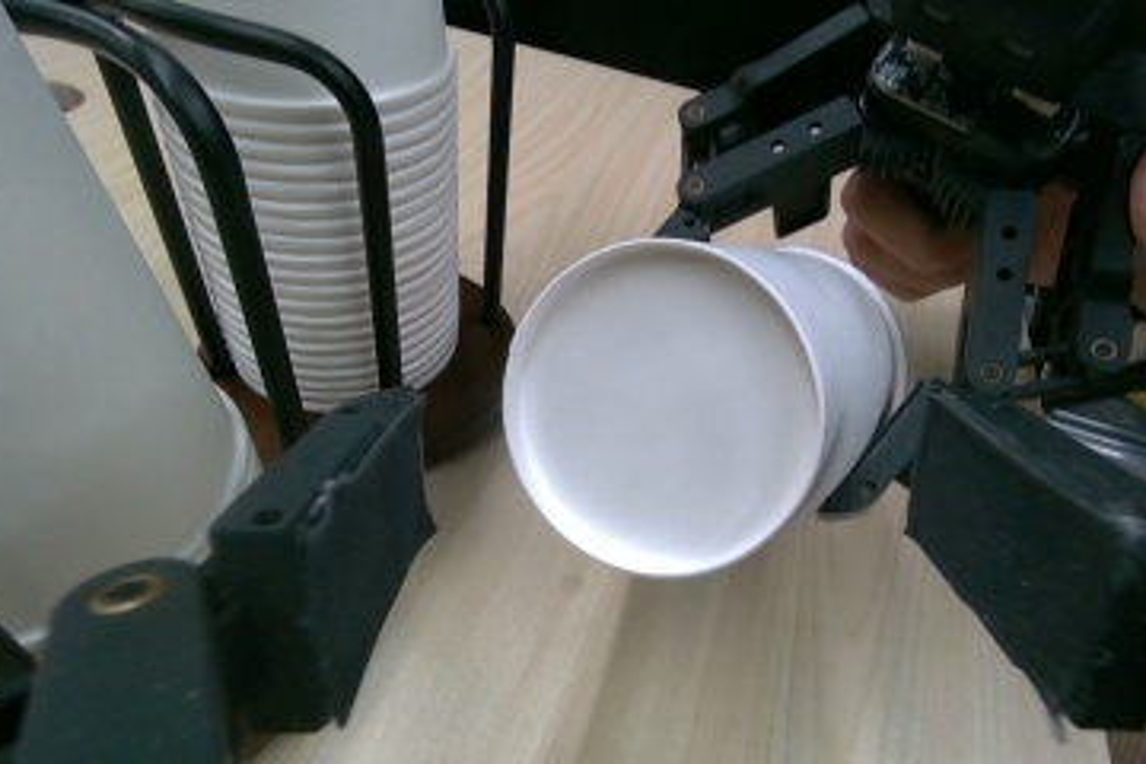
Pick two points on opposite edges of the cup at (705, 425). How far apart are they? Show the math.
Physical size ≈ 5.1 cm
Edge pixels: (705, 243), (705, 571)
Size in pixels = 571 − 243 = 328 px
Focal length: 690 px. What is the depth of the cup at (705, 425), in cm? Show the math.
Distance from the camera = focal length × physical size / size in pixels = 690 × 5.1 / 328 = 10.7 cm
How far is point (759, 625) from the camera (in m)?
0.198
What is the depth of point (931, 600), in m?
0.211
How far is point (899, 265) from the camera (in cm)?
21.6
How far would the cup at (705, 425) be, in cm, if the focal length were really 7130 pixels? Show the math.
Distance from the camera = focal length × physical size / size in pixels = 7130 × 5.1 / 328 = 110.9 cm
